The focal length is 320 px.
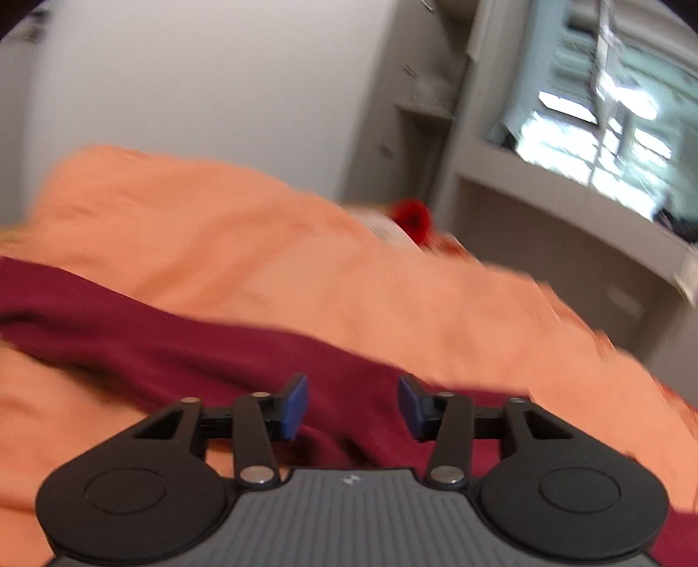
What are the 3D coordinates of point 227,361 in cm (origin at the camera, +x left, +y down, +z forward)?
(8.5, 4.2, 20.6)

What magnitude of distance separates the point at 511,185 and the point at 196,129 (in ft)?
4.88

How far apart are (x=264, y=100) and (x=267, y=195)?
101.6 centimetres

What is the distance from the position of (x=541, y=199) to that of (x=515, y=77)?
992 millimetres

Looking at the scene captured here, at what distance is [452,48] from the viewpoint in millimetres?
1730

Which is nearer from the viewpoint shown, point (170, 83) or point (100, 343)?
point (100, 343)

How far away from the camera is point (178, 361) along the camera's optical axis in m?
0.19

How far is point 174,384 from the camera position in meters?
0.18

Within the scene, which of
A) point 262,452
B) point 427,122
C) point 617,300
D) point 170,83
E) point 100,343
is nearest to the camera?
point 262,452

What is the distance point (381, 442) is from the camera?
18.3cm

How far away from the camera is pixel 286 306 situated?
0.33 meters

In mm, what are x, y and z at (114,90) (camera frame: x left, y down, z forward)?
(865, -766, 743)

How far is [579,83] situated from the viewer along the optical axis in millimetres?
1467

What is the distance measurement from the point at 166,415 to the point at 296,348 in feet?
0.57

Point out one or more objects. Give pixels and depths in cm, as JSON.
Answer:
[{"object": "shirt", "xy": [175, 345], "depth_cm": 20.3}]

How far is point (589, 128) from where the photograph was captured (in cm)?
150.9

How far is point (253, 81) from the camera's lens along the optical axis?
3.741ft

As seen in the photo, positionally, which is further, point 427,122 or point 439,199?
point 427,122
